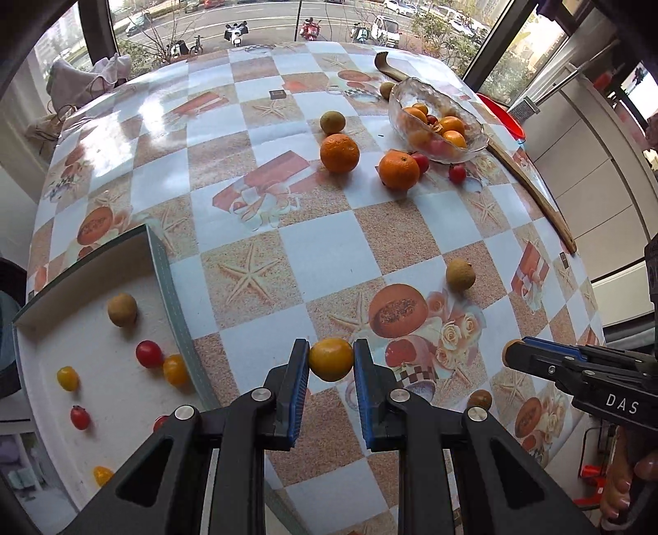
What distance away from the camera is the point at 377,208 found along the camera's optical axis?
0.718ft

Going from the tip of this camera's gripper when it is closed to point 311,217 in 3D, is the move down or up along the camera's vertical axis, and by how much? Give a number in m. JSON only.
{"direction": "up", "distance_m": 0.087}

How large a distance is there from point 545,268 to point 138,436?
1.535 feet

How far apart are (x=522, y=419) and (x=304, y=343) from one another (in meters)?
0.26

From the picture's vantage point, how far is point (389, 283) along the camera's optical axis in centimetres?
20.0

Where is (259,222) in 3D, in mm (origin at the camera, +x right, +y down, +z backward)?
(-58, -47, -195)

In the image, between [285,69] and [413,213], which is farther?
[285,69]

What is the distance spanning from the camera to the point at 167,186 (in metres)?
0.19

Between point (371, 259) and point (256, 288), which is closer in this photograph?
point (256, 288)

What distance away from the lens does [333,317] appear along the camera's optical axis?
0.603 feet

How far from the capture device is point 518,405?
0.612 feet

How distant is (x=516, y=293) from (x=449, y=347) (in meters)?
0.12

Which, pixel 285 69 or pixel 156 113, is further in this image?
pixel 285 69

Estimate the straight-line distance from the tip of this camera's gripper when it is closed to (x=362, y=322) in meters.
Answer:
0.06

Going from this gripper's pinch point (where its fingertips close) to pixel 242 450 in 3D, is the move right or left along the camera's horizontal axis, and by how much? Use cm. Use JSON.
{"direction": "left", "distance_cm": 2.3}

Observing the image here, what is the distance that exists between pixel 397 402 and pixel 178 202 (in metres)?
0.22

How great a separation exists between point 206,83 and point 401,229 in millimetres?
331

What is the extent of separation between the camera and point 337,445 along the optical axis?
0.514ft

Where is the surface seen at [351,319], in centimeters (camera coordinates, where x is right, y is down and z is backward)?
(1.5, 2.8, -18.6)

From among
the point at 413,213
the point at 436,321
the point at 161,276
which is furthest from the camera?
the point at 413,213

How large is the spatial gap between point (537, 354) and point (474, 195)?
0.667 feet

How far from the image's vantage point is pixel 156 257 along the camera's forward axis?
0.467 ft

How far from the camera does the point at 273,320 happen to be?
17.5 centimetres

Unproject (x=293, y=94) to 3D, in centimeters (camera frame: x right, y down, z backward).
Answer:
(-4.7, -23.5, -25.3)

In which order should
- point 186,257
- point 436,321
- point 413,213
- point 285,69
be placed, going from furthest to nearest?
1. point 285,69
2. point 413,213
3. point 436,321
4. point 186,257

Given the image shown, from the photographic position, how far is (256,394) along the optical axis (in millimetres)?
78

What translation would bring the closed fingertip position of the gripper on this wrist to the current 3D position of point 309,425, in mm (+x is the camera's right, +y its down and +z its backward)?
(-15, 66, -27)
